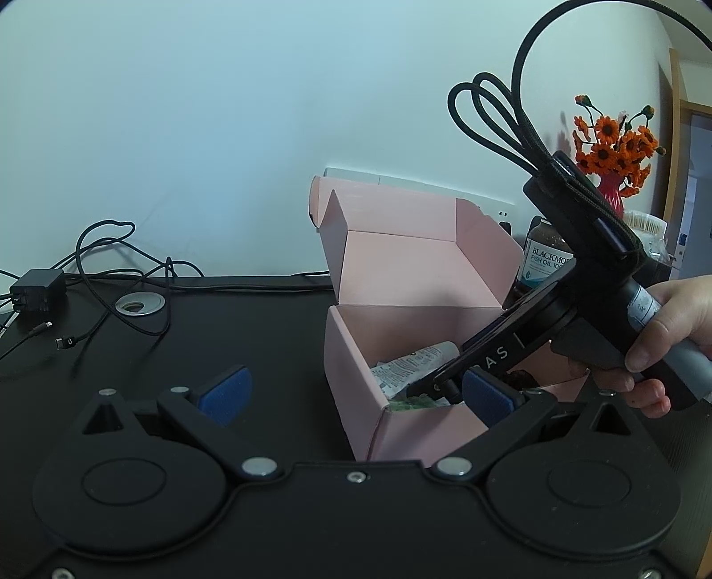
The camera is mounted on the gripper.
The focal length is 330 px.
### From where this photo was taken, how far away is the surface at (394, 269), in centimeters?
Roughly 30.1 centimeters from the viewpoint.

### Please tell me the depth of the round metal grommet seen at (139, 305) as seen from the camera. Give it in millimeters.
293 millimeters or so.

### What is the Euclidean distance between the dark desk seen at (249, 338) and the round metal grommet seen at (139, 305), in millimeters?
Just about 132 millimeters.

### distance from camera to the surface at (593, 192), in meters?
Approximately 0.129 meters.

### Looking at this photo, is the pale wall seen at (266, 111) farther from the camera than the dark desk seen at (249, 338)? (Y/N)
Y

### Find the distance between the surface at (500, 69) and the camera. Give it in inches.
I'd estimate 19.7 inches.

